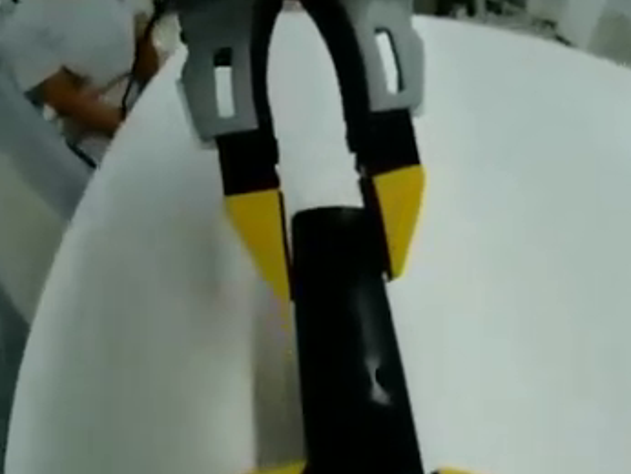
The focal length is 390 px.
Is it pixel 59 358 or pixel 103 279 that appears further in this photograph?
pixel 103 279

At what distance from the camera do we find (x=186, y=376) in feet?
0.633

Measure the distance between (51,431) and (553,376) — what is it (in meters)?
0.299

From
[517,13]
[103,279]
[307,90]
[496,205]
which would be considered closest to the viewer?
[103,279]

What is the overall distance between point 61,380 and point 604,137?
0.596 meters

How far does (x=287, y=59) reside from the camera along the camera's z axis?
471 millimetres

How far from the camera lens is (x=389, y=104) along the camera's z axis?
0.142 meters

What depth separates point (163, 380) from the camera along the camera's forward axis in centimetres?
19.1

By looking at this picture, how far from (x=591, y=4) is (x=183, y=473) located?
13.469 ft

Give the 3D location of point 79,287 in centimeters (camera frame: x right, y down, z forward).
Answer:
(-16.6, 3.0, 23.2)

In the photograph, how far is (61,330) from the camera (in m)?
0.209

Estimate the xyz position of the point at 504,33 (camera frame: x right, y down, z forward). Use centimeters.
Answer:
(36.4, -42.9, 64.0)

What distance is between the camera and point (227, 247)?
254mm

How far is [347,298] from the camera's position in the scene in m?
0.141

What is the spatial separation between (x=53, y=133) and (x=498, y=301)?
1.261ft

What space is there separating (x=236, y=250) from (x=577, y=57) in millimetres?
807

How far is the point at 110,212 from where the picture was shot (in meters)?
0.281

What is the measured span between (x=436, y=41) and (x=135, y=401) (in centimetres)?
62.3

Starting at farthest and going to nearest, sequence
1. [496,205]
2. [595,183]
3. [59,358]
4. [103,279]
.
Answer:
1. [595,183]
2. [496,205]
3. [103,279]
4. [59,358]

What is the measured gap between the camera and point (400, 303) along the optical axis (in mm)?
222

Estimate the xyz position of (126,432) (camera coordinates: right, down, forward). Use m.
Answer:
(-0.104, 0.100, 0.169)

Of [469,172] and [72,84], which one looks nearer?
[469,172]
